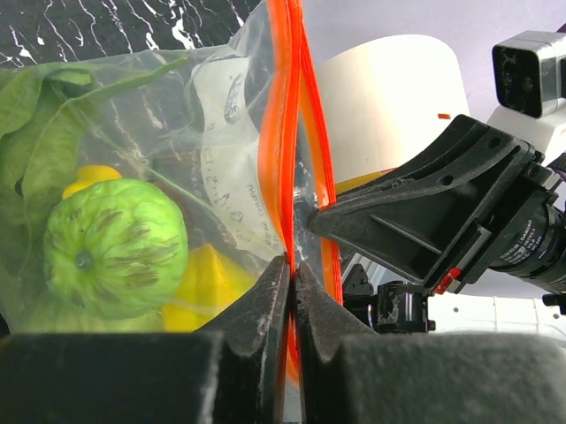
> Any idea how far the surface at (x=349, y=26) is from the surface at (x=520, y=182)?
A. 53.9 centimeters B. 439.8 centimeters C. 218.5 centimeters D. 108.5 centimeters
A
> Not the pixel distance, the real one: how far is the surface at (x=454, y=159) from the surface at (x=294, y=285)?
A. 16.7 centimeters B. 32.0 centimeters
A
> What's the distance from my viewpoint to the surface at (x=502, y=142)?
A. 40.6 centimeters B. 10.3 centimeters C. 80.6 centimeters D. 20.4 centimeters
D
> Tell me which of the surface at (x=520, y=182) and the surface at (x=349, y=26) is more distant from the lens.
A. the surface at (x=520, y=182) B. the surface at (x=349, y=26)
B
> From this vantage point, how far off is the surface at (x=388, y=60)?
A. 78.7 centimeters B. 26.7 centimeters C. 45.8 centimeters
C
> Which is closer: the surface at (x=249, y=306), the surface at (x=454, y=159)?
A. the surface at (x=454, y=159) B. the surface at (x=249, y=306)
B
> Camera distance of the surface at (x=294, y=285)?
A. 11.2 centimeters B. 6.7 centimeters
A
